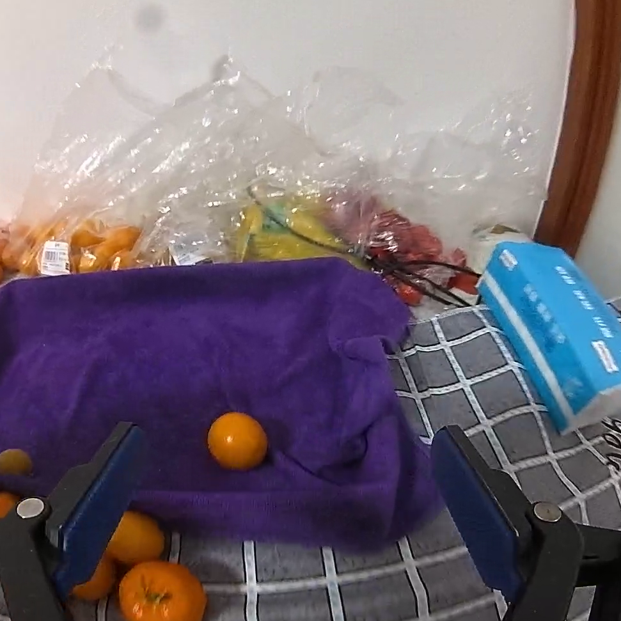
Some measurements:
Q: The orange fruit at (237, 440) — how wide is it in reality, in cm?
A: That'd be about 3.5 centimetres.
Q: What is the Euclidean distance between the small yellow-green fruit at (13, 462) and the blue tissue pack at (563, 334), in cm?
A: roughly 37.8 centimetres
Q: the depth at the small yellow-green fruit at (13, 462), in cm?
A: Estimated at 19.7 centimetres.
Q: Please report the distance between the lens and the orange fruit at (237, 440). Report lengths in cm.
A: The orange fruit at (237, 440) sits about 21.2 centimetres away.
